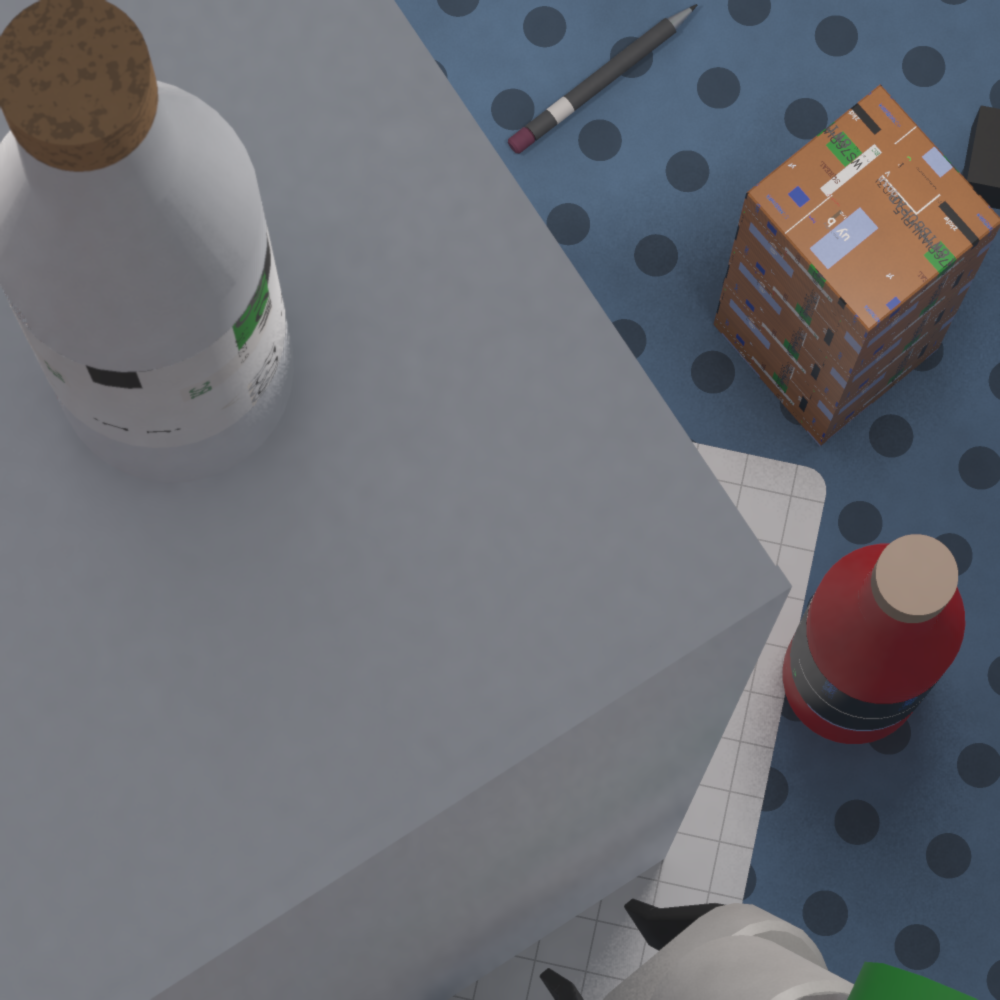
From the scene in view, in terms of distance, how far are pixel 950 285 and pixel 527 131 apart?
241mm

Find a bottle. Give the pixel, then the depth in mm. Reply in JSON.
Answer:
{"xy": [136, 249], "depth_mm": 726}

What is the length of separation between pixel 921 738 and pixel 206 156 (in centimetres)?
83.2

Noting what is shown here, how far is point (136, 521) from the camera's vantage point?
2.910ft

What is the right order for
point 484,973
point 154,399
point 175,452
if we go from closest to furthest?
1. point 154,399
2. point 175,452
3. point 484,973

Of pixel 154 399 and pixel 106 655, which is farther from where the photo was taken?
pixel 106 655

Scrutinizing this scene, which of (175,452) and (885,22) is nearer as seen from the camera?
(175,452)

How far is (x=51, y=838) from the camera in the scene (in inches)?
34.27

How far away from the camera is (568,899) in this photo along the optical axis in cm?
138.5

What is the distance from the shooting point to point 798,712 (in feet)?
4.939

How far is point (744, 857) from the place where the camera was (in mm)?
1502

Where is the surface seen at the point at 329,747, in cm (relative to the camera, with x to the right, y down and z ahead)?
(-4.2, 6.1, 87.6)

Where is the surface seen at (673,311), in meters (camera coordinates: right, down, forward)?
(0.076, -0.082, 1.551)

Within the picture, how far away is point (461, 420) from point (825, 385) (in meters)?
0.583

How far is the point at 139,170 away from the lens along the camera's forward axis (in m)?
0.696

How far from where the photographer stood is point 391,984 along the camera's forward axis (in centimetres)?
124.8

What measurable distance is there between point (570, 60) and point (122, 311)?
2.799ft

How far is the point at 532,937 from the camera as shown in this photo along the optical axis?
1456 millimetres

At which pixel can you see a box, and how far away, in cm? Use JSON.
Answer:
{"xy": [851, 264], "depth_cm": 134.9}
